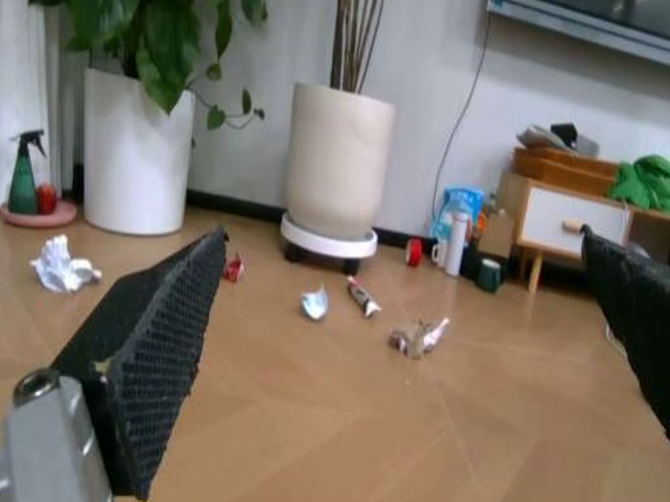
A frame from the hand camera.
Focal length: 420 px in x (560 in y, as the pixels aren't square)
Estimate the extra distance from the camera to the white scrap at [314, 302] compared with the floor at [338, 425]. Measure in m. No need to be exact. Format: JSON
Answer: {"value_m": 0.4}
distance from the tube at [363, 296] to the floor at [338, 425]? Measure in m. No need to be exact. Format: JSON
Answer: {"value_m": 0.5}
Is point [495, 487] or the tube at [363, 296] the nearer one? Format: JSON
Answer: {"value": "point [495, 487]"}
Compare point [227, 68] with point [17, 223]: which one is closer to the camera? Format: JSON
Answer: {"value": "point [17, 223]"}
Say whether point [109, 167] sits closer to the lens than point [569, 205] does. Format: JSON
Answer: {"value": true}
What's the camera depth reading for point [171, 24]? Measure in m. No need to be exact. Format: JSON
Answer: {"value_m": 1.3}
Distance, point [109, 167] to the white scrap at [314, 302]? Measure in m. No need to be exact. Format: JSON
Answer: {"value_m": 0.8}
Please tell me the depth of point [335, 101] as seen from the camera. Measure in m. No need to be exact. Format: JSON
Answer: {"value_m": 1.4}
